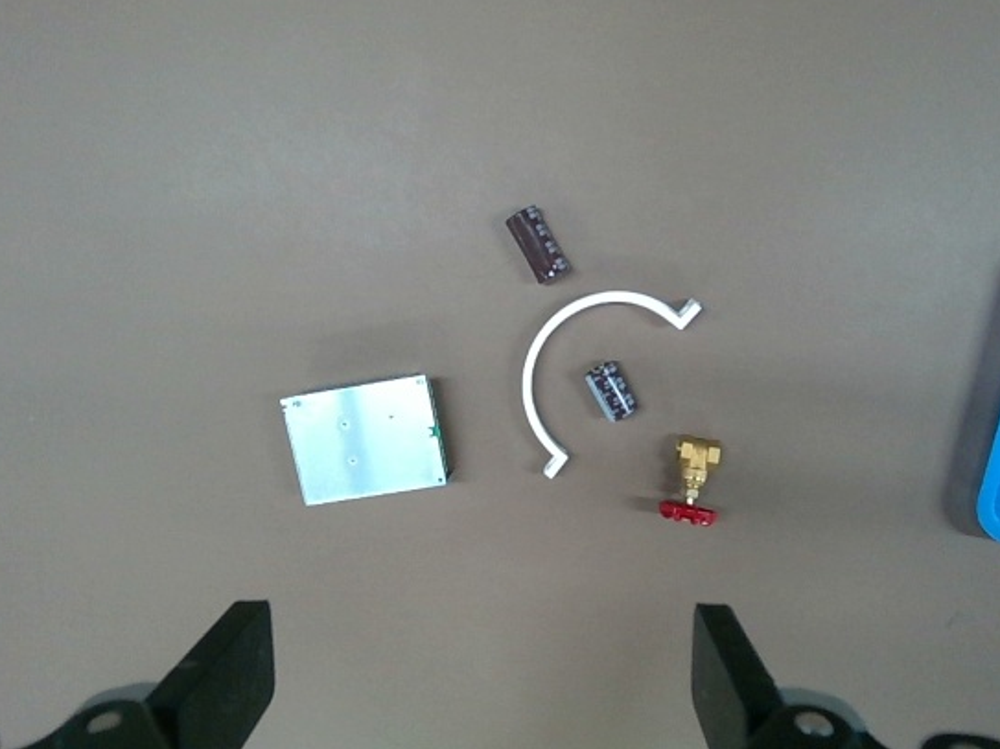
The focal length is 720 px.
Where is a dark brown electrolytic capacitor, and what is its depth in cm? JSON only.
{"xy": [527, 227], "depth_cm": 59.5}
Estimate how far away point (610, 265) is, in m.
0.622
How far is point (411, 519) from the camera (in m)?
0.668
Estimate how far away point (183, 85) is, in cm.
61.4
